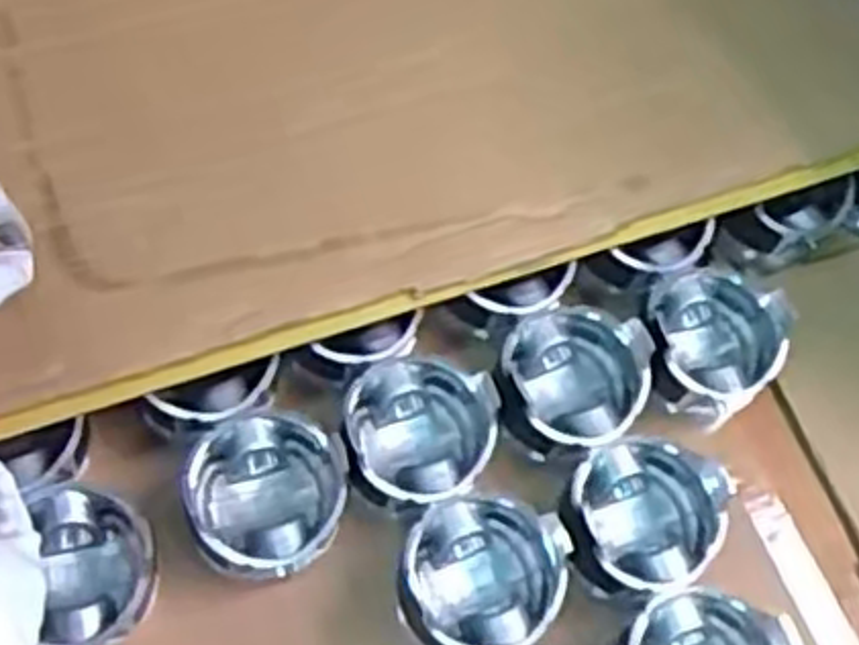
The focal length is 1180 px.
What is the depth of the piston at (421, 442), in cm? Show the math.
Edge pixels: (342, 428), (498, 428)
Physical size ~ 9.2 cm
Size in pixels = 498 - 342 = 156 px
Depth = focal length * physical size / size in pixels = 1180 * 9.2 / 156 = 69.6 cm
